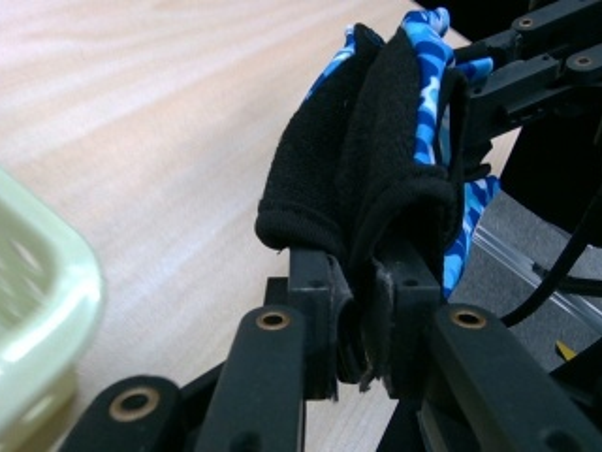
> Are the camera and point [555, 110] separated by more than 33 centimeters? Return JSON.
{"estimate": false}
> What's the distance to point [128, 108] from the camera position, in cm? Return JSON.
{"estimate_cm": 21.9}
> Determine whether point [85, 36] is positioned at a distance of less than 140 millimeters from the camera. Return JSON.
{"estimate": false}
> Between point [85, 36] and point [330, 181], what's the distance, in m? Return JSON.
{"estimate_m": 0.217}
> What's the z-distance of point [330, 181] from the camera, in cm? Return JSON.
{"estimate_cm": 9.6}
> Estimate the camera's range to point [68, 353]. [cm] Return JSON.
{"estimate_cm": 7.2}
